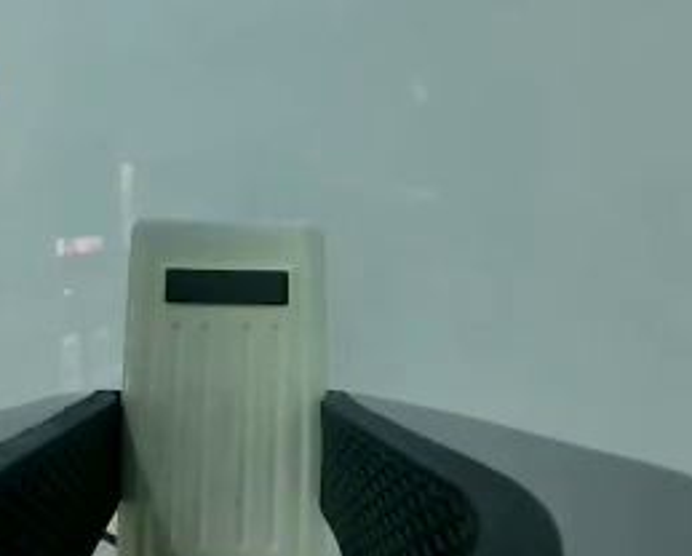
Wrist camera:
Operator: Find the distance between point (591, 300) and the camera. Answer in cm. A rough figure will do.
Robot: 27 cm.
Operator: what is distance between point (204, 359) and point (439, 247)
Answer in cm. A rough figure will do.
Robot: 22 cm.
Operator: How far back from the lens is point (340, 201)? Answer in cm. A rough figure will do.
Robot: 30 cm.
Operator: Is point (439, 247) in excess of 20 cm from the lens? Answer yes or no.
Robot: Yes.
